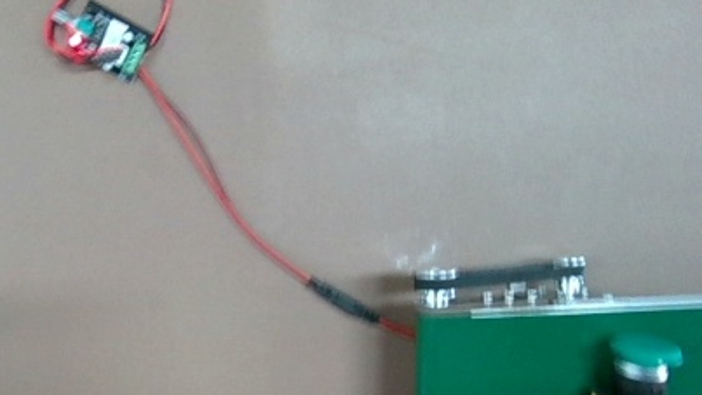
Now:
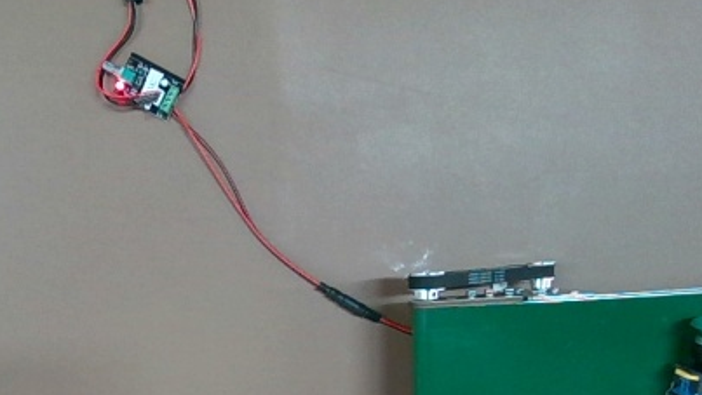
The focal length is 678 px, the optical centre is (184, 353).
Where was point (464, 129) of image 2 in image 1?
[484, 98]
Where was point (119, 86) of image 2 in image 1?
[74, 40]
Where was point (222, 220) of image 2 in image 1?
[196, 203]
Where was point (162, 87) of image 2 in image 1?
[126, 43]
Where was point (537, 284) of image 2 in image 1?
[563, 283]
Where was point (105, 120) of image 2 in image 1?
[57, 82]
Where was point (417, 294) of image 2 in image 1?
[423, 296]
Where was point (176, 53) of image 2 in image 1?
[143, 0]
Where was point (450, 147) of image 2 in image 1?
[467, 119]
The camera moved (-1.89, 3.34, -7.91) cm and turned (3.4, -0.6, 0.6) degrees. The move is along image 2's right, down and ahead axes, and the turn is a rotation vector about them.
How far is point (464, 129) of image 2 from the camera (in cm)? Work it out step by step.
Same point in image 1: (484, 98)
Lens distortion: small
With the camera's turn undone = (484, 98) rotated by (-3.4, 0.6, -0.6) degrees = (484, 139)
Disparity in x = 484 - 464 = 20 px
Pixels from centre = 484 - 184 = 300 px
Depth = (focal length * move right - pixels from centre * move ahead) / disparity = (678 * (-1.89) - 300 * (-7.91)) / 20 = (-1281.42 - (-2373)) / 20 = 1091.58 / 20 = 54.6 cm
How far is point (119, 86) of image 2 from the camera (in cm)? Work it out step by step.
Same point in image 1: (74, 40)
Lens distortion: small
With the camera's turn undone = (74, 40) rotated by (-3.4, 0.6, -0.6) degrees = (81, 89)
Disparity in x = 81 - 119 = -38 px
Pixels from centre = 81 - 184 = -103 px
Depth = (focal length * move right - pixels from centre * move ahead) / disparity = (678 * (-1.89) - (-103) * (-7.91)) / (-38) = (-1281.42 - 814.73) / (-38) = -2096.15 / (-38) = 55.2 cm
